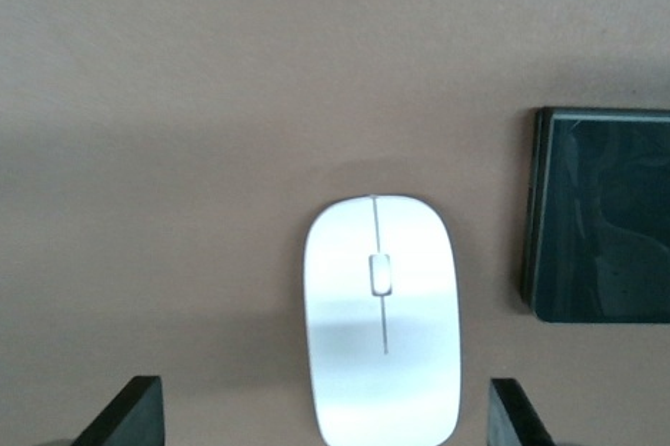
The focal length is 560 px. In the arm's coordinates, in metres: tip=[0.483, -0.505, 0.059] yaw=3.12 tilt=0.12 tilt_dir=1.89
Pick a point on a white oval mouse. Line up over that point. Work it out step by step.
White oval mouse: at (379, 328)
Where the gripper would land: (327, 346)
Gap right in the picture: about 0.019 m
Gap up in the picture: about 0.007 m
Picture right, in the arm's axes = (cos(yaw), sin(yaw)) = (cos(3.12), sin(3.12)) = (-1.000, 0.022)
Picture up, in the arm's axes = (-sin(yaw), cos(yaw)) = (-0.022, -1.000)
Move = gap right * picture right + gap up * picture up = 0.019 * (-1.000, 0.022) + 0.007 * (-0.022, -1.000) = (-0.019, -0.007) m
New position = tip + move = (0.483, -0.505) + (-0.019, -0.007) = (0.464, -0.512) m
Distance to move = sqrt((-0.019)^2 + (-0.007)^2) = 0.02025 m
Lined up before moving (within 0.02 m)? 0.02025 >= 0.02, so no
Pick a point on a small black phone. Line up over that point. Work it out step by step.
Small black phone: at (627, 215)
Where the gripper would land: (327, 346)
Gap right in the picture: about 0.113 m
Gap up in the picture: about 0.044 m
Picture right, in the arm's axes = (cos(yaw), sin(yaw)) = (cos(3.12), sin(3.12)) = (-1.000, 0.022)
Picture up, in the arm's axes = (-sin(yaw), cos(yaw)) = (-0.022, -1.000)
Move = gap right * picture right + gap up * picture up = 0.113 * (-1.000, 0.022) + 0.044 * (-0.022, -1.000) = (-0.114, -0.042) m
New position = tip + move = (0.483, -0.505) + (-0.114, -0.042) = (0.369, -0.547) m
Distance to move = sqrt((-0.114)^2 + (-0.042)^2) = 0.121 m
Lined up before moving (within 0.02 m)? 0.121 >= 0.02, so no
